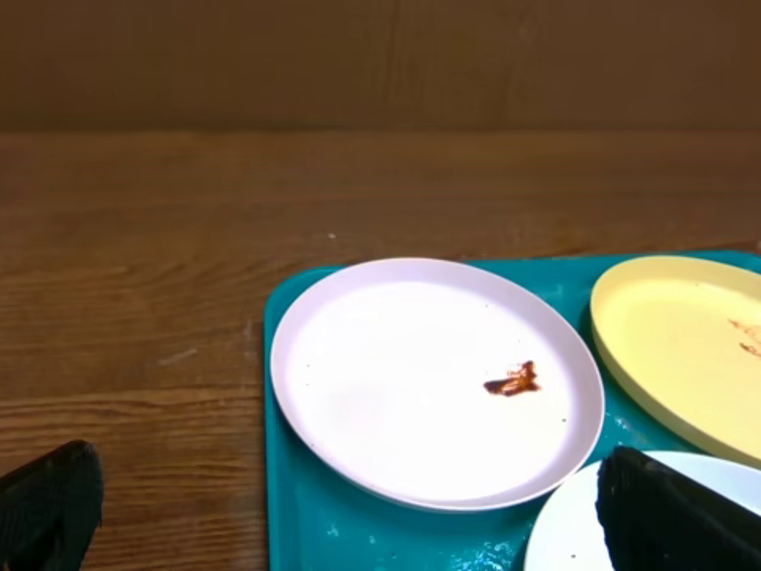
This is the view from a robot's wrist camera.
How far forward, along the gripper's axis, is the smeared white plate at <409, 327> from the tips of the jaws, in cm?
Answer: 22.3 cm in the pointing direction.
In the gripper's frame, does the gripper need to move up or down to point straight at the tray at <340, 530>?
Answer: Shift down.
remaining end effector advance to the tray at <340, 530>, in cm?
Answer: Around 9.3 cm forward.
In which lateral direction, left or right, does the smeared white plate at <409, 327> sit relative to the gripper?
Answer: Going by the photo, right.
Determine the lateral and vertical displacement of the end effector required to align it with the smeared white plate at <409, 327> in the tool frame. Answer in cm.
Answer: Go 3.9 cm right and 10.1 cm down.
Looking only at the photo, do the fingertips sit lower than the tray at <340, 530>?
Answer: No.
